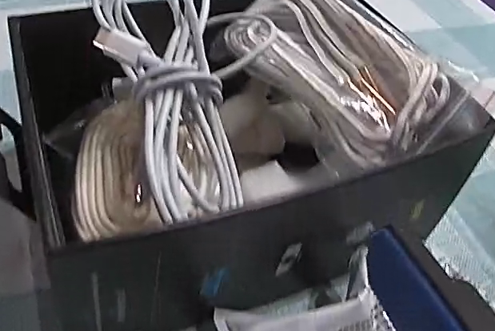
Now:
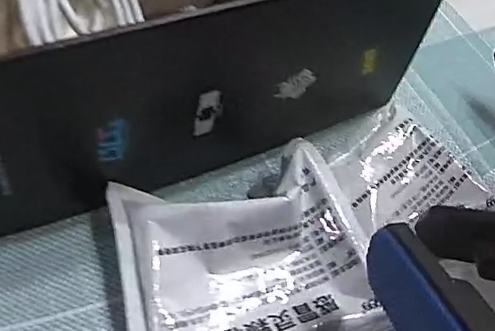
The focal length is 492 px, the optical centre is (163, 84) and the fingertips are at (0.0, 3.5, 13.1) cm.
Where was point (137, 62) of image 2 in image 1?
[249, 229]
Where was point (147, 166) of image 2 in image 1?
[236, 297]
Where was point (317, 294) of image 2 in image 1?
out of view
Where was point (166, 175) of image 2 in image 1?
[256, 300]
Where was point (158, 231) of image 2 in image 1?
out of view
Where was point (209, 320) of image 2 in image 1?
out of view
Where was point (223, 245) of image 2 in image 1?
out of view
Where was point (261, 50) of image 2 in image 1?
[335, 214]
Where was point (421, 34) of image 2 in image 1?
[461, 183]
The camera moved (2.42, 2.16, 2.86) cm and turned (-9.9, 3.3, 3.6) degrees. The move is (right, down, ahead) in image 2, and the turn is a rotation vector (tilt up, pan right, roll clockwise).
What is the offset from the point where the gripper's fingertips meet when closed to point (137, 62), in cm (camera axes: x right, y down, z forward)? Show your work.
Same point in image 1: (249, 229)
Lens distortion: small
Corrected for the turn = (249, 229) rotated by (9.9, -3.3, -3.6) degrees = (224, 135)
Disparity in x = 224 − 137 = 87 px
Pixels from centre = 224 − 163 = 61 px
Depth = (focal length × move right − pixels from centre × move ahead) / disparity = (492 × 2.42 − 61 × 2.86) / 87 = (1190.64 − 174.46) / 87 = 1016.18 / 87 = 11.7 cm
Right of the camera = (x − centre x) × depth / focal length = (137 − 163) × 11.7 / 492 = -0.6 cm
Down from the camera = (y − centre y) × depth / focal length = (62 − 84) × 11.7 / 492 = -0.5 cm
From the fingertips = (right, down, depth) − fingertips = (-0.6, -0.5, 11.7) − (0.0, 3.5, 13.1) = (-0.6, -4.0, -1.4) cm
Would the fingertips close on that exact spot? no
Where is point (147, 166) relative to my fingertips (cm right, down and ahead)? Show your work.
Same point in image 1: (236, 297)
Lens distortion: too large to triangulate
Depth ≈ 14.9 cm
Right of the camera = (x − centre x) × depth / focal length = (147 − 163) × 14.9 / 492 = -0.5 cm
Down from the camera = (y − centre y) × depth / focal length = (166 − 84) × 14.9 / 492 = 2.5 cm
From the fingertips = (right, down, depth) − fingertips = (-0.5, 2.5, 14.9) − (0.0, 3.5, 13.1) = (-0.5, -1.0, 1.8) cm
Would the fingertips close on that exact spot? no
